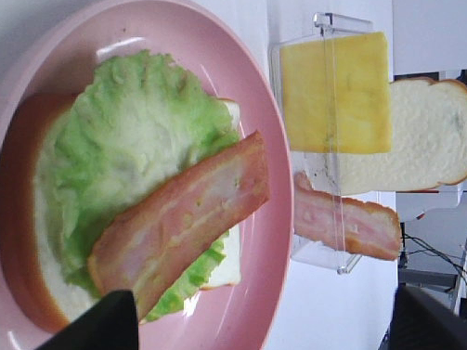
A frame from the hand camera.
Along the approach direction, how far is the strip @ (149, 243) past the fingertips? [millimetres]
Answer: About 71 mm.
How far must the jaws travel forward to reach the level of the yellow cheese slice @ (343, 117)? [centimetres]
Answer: Looks like 22.2 cm.
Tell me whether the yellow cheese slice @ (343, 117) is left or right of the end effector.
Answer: From what I can see, right.
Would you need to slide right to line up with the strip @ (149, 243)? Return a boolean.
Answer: false
